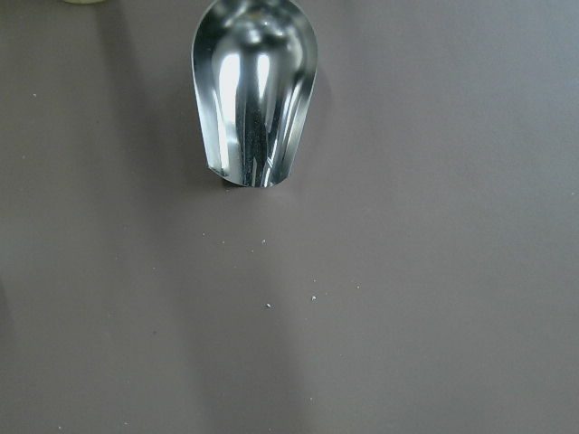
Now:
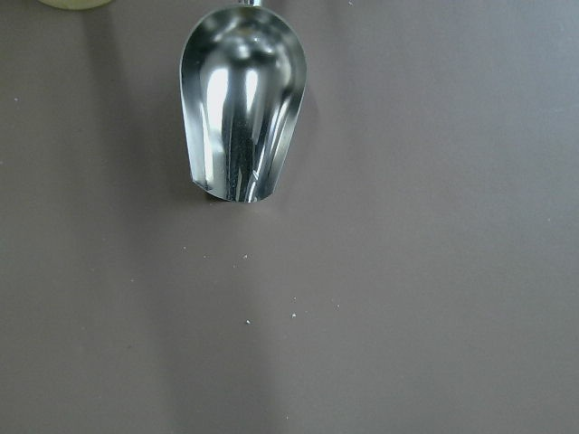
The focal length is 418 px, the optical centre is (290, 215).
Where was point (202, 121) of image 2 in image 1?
[215, 108]
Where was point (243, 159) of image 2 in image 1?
[258, 144]
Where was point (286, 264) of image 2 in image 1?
[304, 247]
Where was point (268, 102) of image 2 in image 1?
[280, 86]
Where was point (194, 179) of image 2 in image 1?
[210, 165]
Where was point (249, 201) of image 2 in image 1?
[265, 186]
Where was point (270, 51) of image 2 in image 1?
[281, 33]
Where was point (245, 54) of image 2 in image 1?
[256, 39]
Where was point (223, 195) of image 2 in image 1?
[239, 181]
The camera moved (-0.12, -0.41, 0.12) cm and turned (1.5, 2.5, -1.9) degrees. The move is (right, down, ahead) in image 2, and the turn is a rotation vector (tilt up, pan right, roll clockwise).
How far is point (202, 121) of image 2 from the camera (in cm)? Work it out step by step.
In image 1: (215, 108)
Lens distortion: small
Without the rotation = (215, 108) rotated by (-1.5, -2.5, 1.9) degrees = (200, 116)
Parallax in y = 116 − 121 = -5 px, too small to triangulate
Depth ≈ 32.6 cm
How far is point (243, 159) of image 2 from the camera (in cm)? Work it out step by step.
In image 1: (258, 144)
Lens distortion: small
Without the rotation = (258, 144) rotated by (-1.5, -2.5, 1.9) degrees = (242, 154)
Parallax in y = 154 − 159 = -5 px, too small to triangulate
Depth ≈ 33.3 cm
